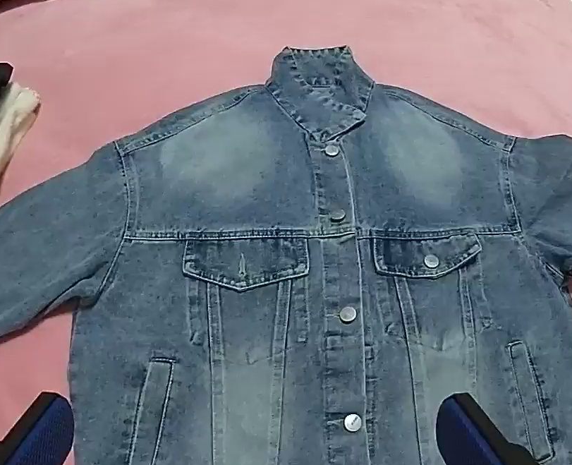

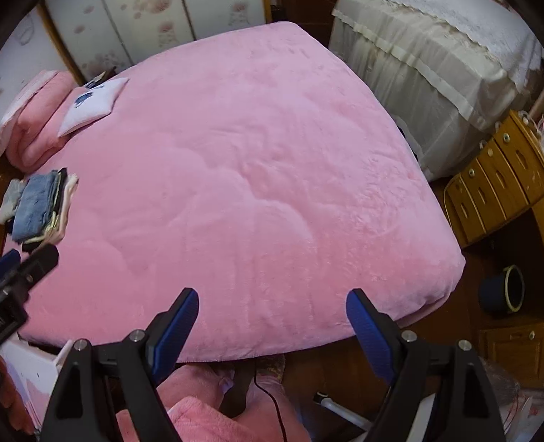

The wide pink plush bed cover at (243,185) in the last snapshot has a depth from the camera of 511 millimetres.
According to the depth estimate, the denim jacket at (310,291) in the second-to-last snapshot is 471 millimetres from the camera.
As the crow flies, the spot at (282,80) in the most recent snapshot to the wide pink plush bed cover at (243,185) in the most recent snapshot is 485 millimetres.
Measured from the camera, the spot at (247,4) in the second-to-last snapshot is 750 millimetres away.
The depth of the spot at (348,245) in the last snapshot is 426 millimetres.
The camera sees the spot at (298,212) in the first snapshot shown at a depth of 514 millimetres.
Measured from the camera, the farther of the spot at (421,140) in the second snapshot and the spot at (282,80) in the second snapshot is the spot at (421,140) in the second snapshot.
